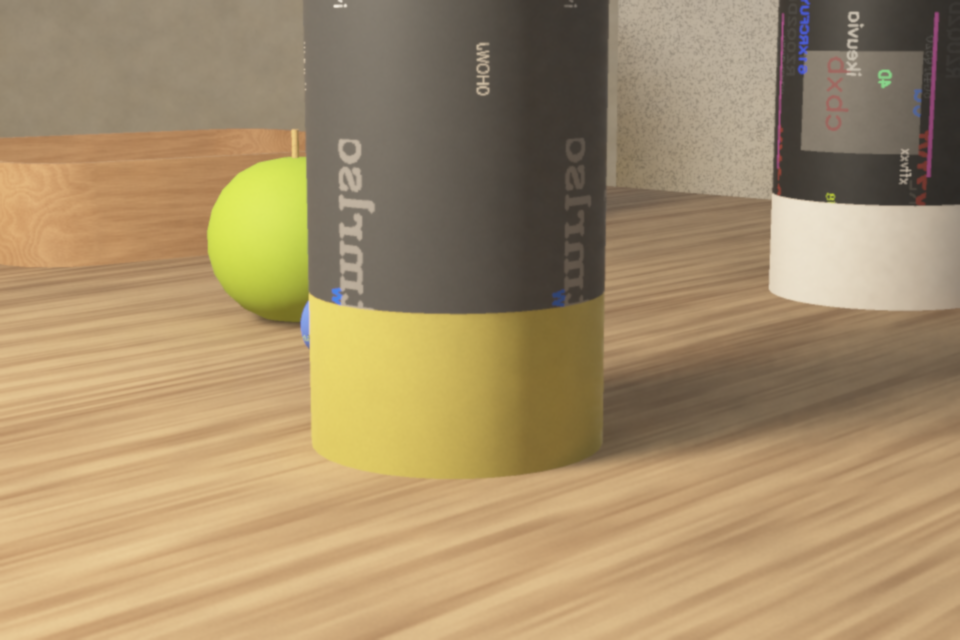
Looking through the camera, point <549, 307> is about 14.9in away.
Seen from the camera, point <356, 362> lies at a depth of 15.0in.
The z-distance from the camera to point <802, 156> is 24.3in.
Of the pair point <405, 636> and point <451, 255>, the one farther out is point <451, 255>.
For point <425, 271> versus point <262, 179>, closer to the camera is point <425, 271>.
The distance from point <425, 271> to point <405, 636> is 4.4in.
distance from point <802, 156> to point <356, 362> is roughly 11.4in
